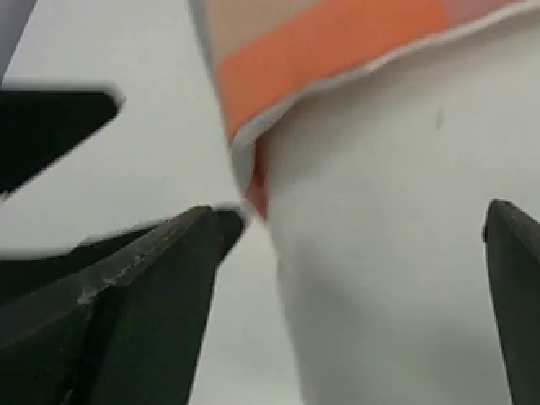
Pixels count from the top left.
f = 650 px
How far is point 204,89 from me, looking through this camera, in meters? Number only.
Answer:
0.568
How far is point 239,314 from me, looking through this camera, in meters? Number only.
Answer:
0.500
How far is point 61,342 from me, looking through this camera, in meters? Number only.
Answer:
0.085
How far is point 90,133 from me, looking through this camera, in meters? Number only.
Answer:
0.286
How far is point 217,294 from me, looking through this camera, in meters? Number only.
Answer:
0.516
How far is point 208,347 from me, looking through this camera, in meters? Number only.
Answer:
0.511
